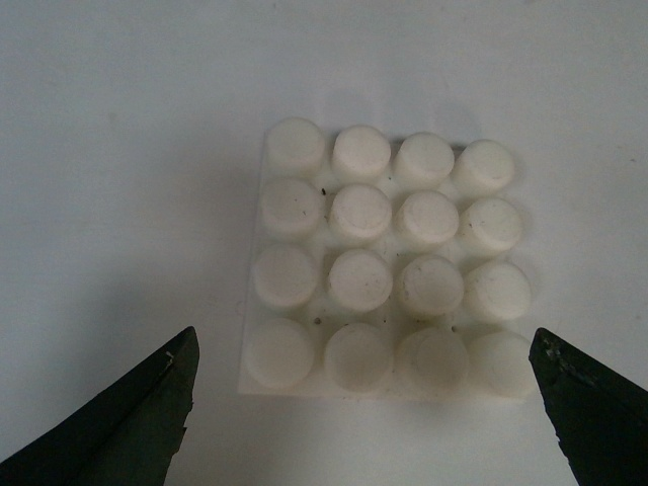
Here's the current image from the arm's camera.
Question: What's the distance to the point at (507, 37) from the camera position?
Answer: 27 centimeters.

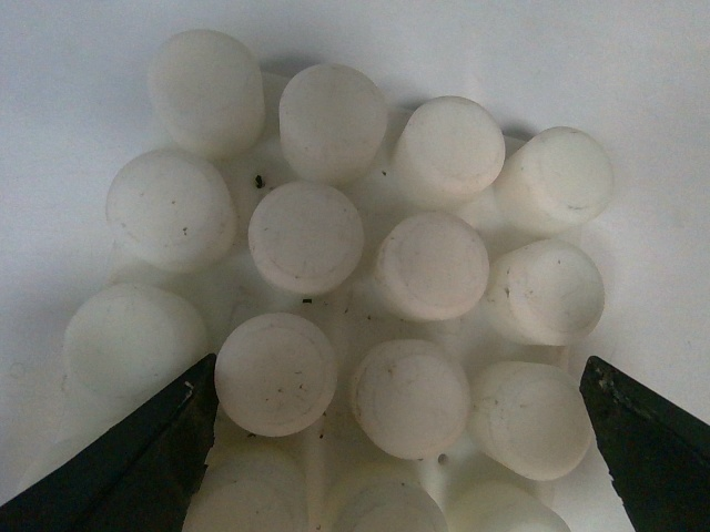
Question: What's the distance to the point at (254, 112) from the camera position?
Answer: 10 centimeters.

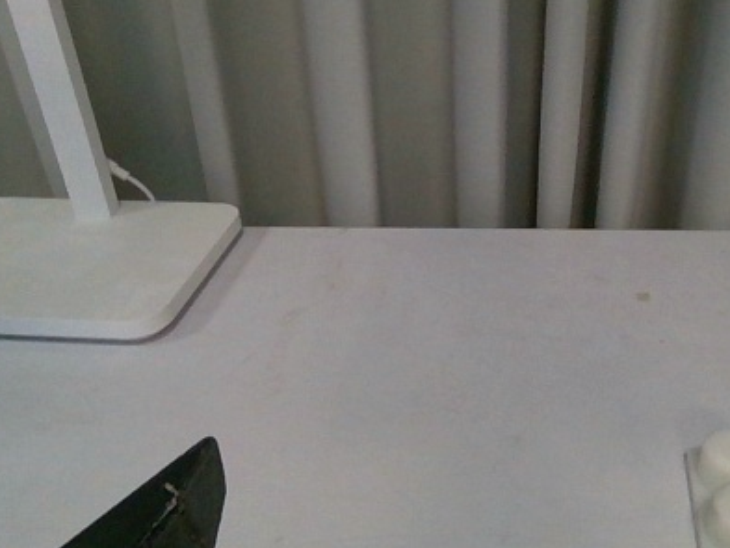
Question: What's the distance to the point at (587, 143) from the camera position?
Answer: 54 centimeters.

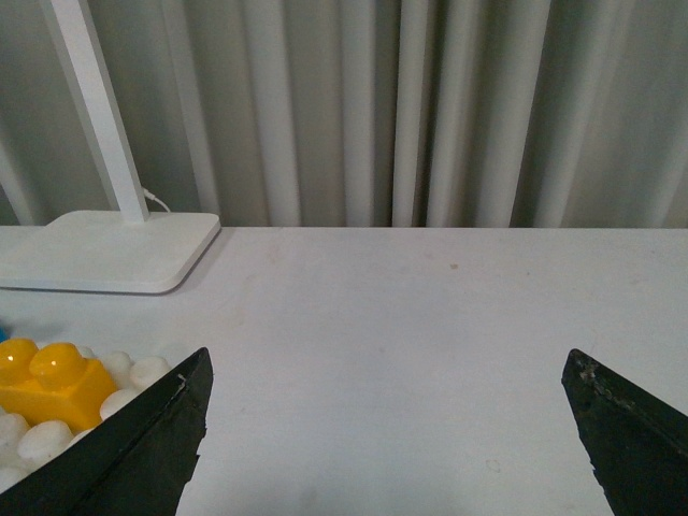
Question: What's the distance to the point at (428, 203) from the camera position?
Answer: 56 centimeters.

